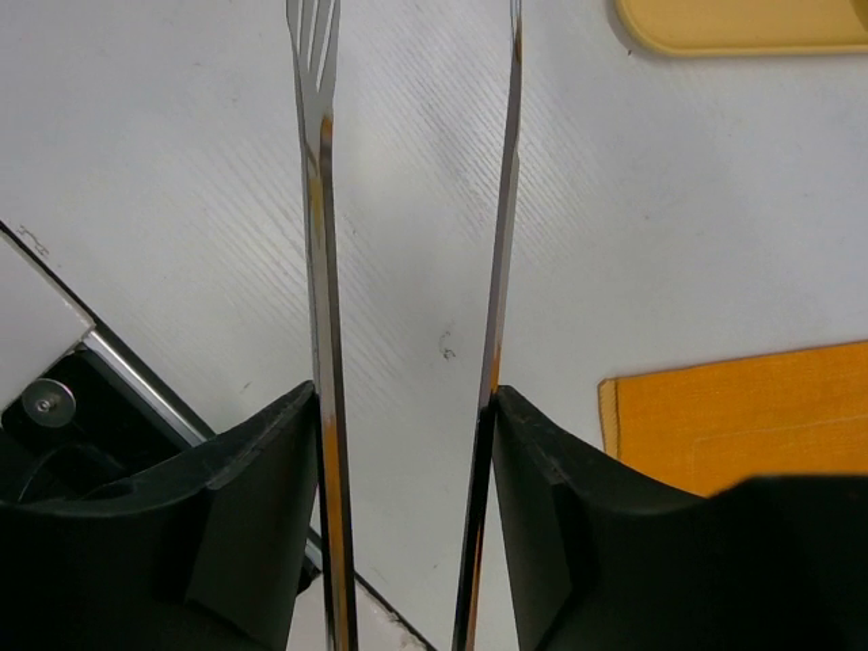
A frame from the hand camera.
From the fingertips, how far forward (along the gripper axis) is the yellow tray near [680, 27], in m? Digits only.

0.20

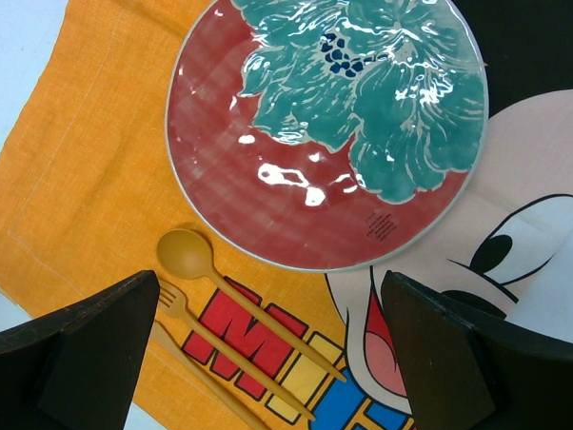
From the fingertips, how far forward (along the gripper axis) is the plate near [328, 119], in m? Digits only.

0.15

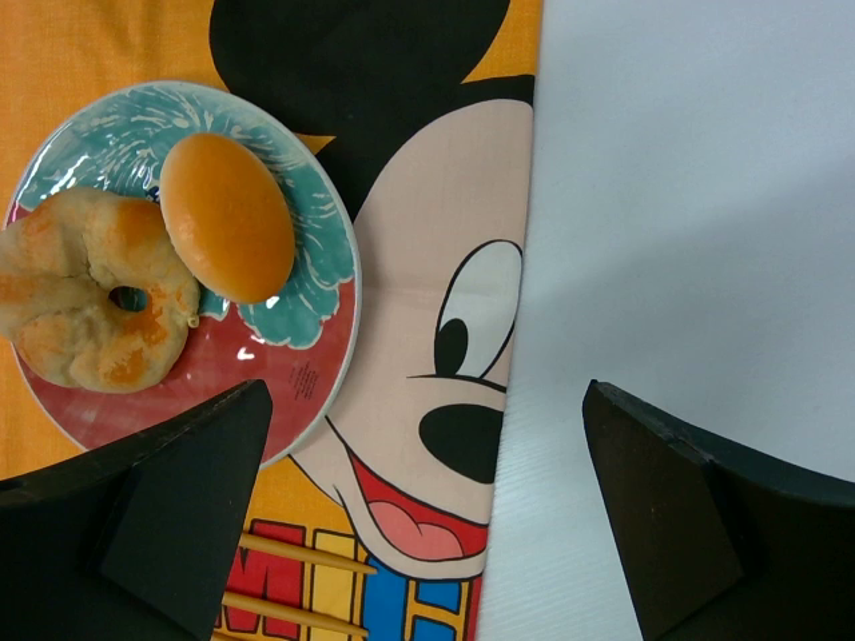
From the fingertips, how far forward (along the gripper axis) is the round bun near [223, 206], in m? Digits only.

0.11

